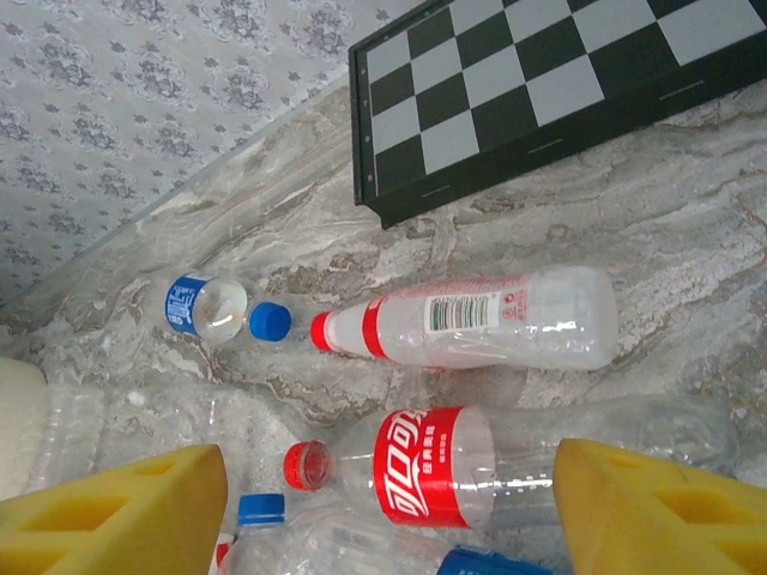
> Which of the checkerboard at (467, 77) and the plastic bottle at (472, 467) is closer to the fingertips of the robot arm?
the plastic bottle
> How much should the hand move in the plane normal to the approach direction to point right at the red cap at (305, 466)? Round it.
5cm to the left; 15cm down
> In the direction the fingers point, how far is the red cap at (305, 466) ahead of the jaws? Round it.
~15cm
